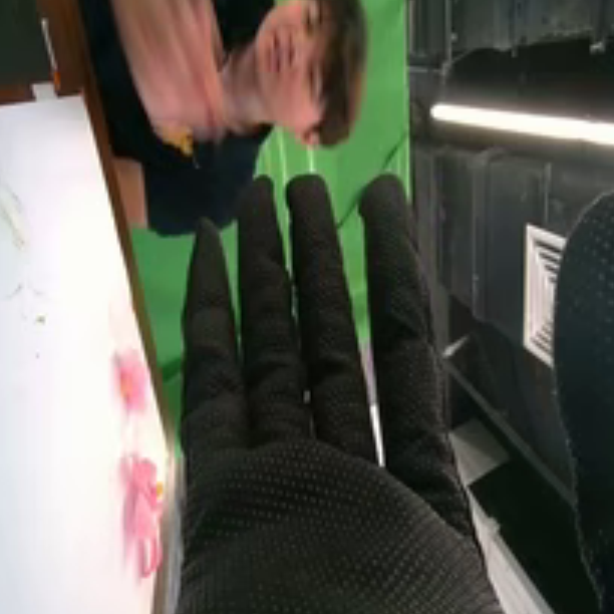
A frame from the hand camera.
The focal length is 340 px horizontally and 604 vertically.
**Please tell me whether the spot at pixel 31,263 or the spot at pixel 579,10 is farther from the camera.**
The spot at pixel 579,10 is more distant.

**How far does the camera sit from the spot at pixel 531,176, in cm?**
I'd say 146 cm.

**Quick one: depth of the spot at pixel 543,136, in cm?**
The camera is 136 cm from the spot at pixel 543,136.

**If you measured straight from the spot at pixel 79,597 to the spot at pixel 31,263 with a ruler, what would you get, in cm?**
It comes to 14 cm.

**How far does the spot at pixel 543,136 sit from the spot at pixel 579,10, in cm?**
I'd say 32 cm.

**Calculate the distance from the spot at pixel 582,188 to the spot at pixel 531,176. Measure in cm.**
19 cm or so.

